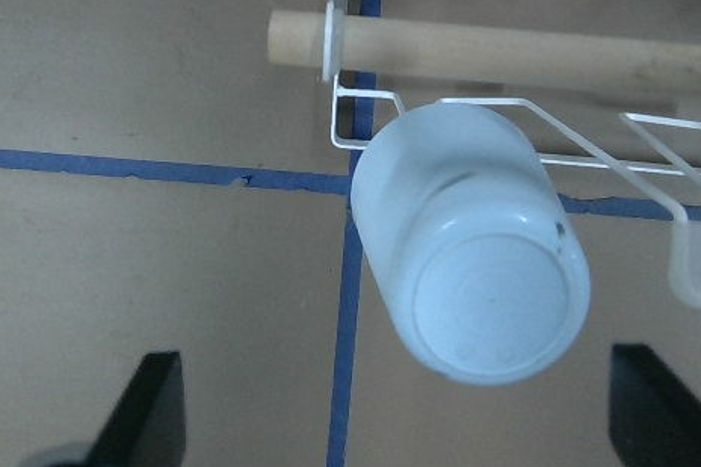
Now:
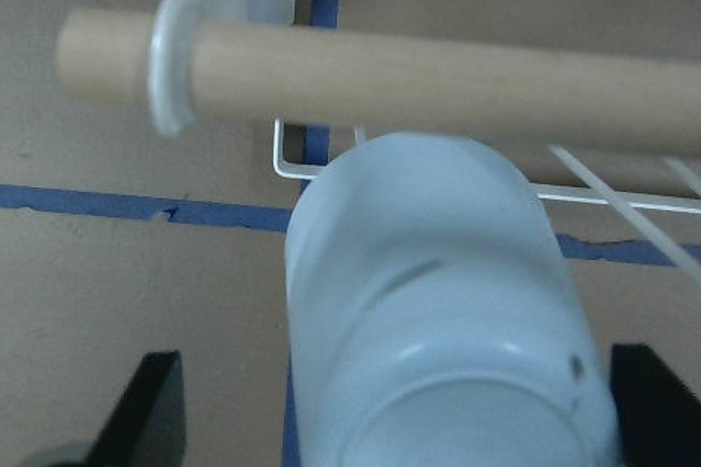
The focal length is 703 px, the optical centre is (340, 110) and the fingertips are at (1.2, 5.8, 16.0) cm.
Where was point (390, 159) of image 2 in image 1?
[433, 118]
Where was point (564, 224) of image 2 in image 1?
[560, 184]
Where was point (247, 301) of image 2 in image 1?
[307, 250]
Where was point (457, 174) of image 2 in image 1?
[479, 127]
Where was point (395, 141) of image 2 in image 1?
[435, 108]
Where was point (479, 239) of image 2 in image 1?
[497, 161]
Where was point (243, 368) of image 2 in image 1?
[303, 305]
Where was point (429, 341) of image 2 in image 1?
[467, 214]
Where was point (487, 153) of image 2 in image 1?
[497, 116]
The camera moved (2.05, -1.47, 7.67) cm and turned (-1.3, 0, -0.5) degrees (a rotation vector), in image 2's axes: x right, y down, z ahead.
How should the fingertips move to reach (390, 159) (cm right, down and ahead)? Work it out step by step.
Same point in image 1: (433, 118)
Lens distortion: small
Corrected for the turn = (433, 118) rotated by (1.3, 0, 0.5) degrees = (433, 103)
Shift in y = 103 - 159 = -56 px
Pixels from centre = 103 - 110 = -7 px
Depth = (focal length × move down - pixels from centre × move ahead) / shift = (703 × (-1.47) - (-7) × 7.67) / (-56) = (-1033.41 - (-53.69)) / (-56) = -979.72 / (-56) = 17.5 cm
Right of the camera = (x - centre x) × depth / focal length = (390 - 340) × 17.5 / 703 = 1.2 cm
Down from the camera = (y - centre y) × depth / focal length = (159 - 110) × 17.5 / 703 = 1.2 cm
From the fingertips = (right, down, depth) - fingertips = (1.2, 1.2, 17.5) - (1.2, 5.8, 16.0) = (0.0, -4.6, 1.5) cm
Between the fingers? no
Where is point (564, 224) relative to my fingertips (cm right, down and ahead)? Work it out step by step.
Same point in image 1: (560, 184)
Lens distortion: small
Corrected for the turn = (560, 184) rotated by (1.3, 0, 0.5) degrees = (559, 170)
Shift in y = 170 - 224 = -54 px
Pixels from centre = 170 - 110 = 60 px
Depth = (focal length × move down - pixels from centre × move ahead) / shift = (703 × (-1.47) - 60 × 7.67) / (-54) = (-1033.41 - 460.2) / (-54) = -1493.61 / (-54) = 27.7 cm
Right of the camera = (x - centre x) × depth / focal length = (564 - 340) × 27.7 / 703 = 8.8 cm
Down from the camera = (y - centre y) × depth / focal length = (224 - 110) × 27.7 / 703 = 4.5 cm
From the fingertips = (right, down, depth) - fingertips = (8.8, 4.5, 27.7) - (1.2, 5.8, 16.0) = (7.6, -1.3, 11.7) cm
Between the fingers? no
